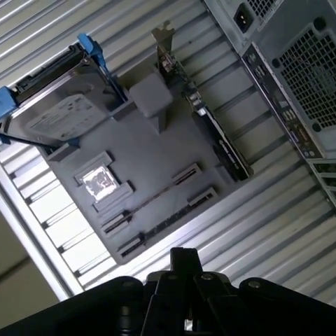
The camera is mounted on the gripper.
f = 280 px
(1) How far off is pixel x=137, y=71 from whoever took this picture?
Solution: 0.361 m
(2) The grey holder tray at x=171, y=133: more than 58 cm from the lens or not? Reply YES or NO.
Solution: NO
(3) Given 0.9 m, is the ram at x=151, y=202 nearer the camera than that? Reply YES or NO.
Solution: YES
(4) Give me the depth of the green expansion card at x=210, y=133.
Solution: 0.293 m
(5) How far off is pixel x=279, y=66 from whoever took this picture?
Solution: 0.296 m
